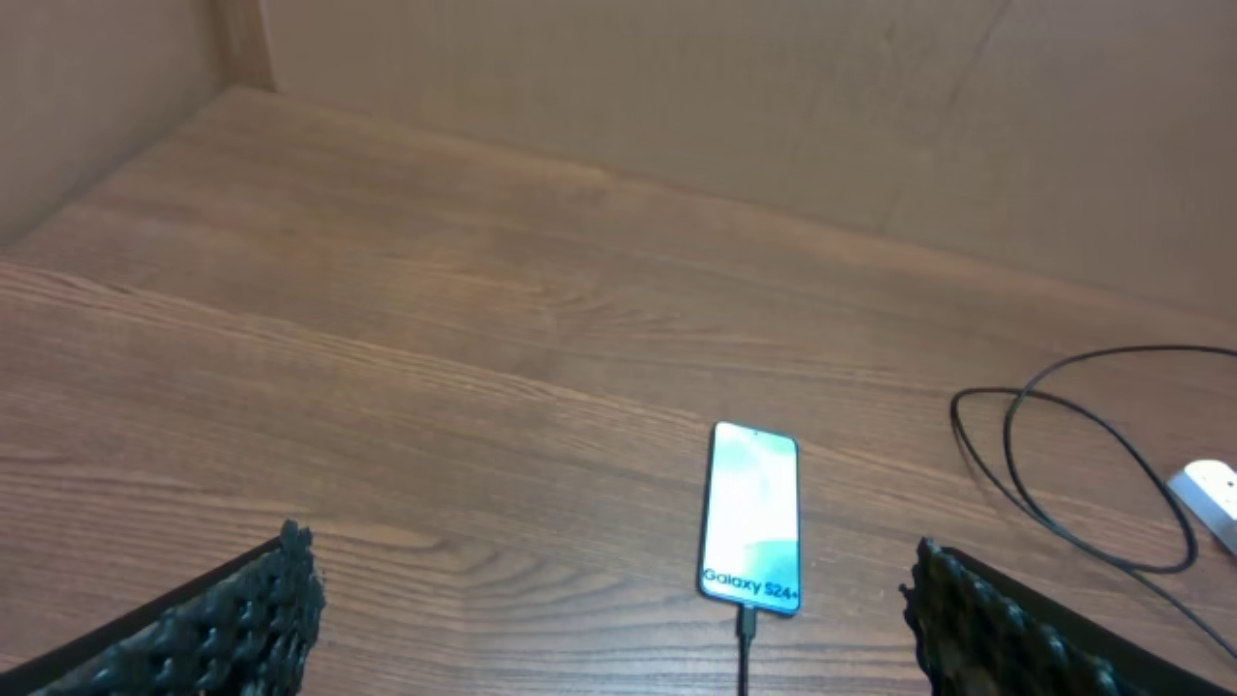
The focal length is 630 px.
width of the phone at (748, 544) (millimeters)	78
